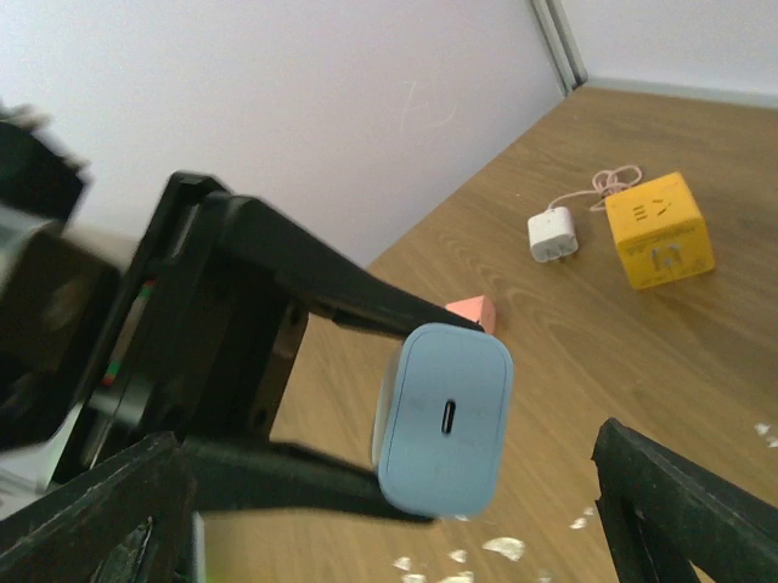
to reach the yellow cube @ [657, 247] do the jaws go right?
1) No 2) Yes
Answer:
2
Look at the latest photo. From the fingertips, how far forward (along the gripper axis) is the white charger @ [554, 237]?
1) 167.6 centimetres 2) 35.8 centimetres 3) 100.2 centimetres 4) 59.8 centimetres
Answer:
2
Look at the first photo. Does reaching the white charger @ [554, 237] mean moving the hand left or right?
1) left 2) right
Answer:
2
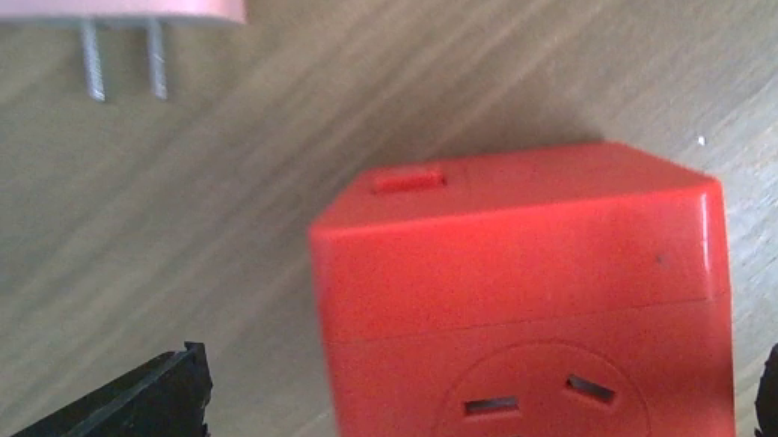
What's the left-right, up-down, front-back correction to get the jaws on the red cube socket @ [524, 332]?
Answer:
0.6 centimetres right; 1.8 centimetres up; 0.8 centimetres back
